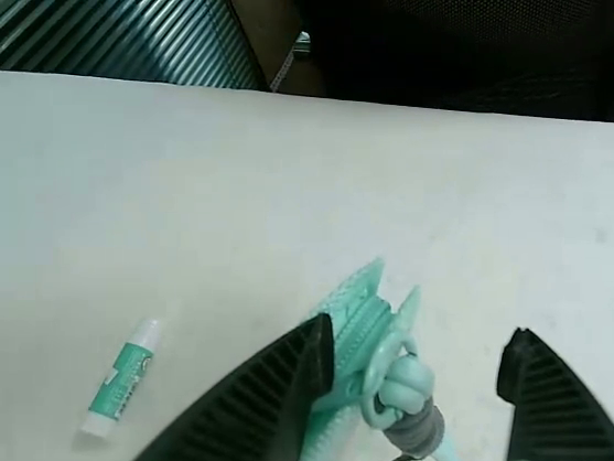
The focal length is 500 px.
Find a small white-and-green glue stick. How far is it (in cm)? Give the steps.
Pixel: (120, 375)
Edges: (110, 371), (136, 385)
Size in the image = √((136 - 110)² + (385 - 371)²) = 30 px
True size ≈ 1.8 cm
Depth = focal length · true size / size in the image = 500 · 1.8 / 30 = 30.0 cm
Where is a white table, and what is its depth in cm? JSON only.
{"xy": [164, 165], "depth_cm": 36.2}
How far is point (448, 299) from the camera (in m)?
0.294
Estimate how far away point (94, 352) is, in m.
0.315
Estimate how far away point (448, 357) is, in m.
0.282
